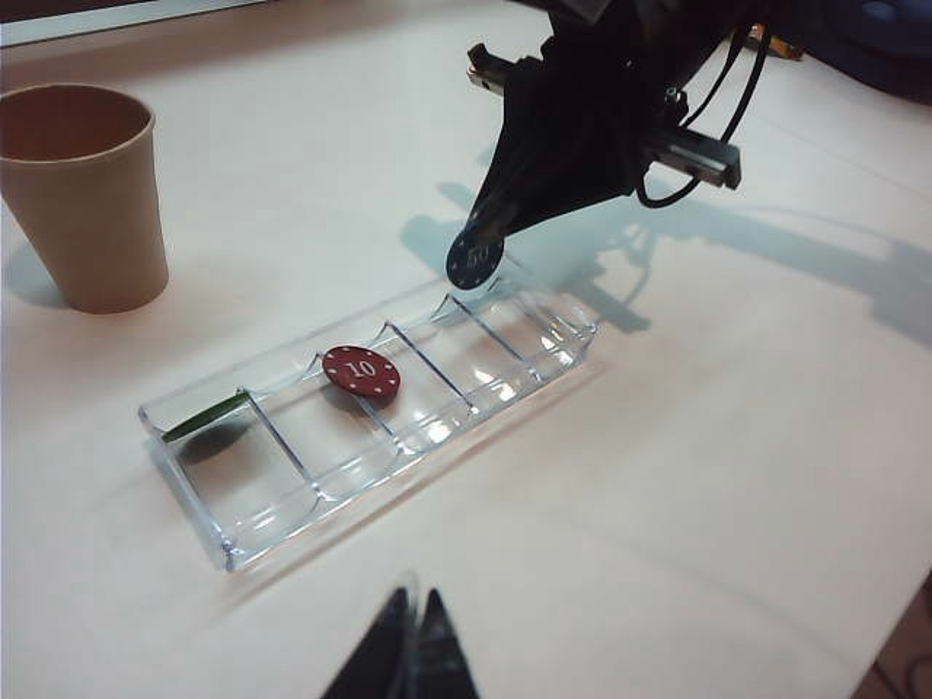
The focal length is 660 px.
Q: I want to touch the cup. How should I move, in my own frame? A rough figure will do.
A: Travel 0.16 meters to the left, 0.00 meters up and 0.22 meters forward.
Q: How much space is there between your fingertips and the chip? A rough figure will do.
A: That's about 0.27 meters.
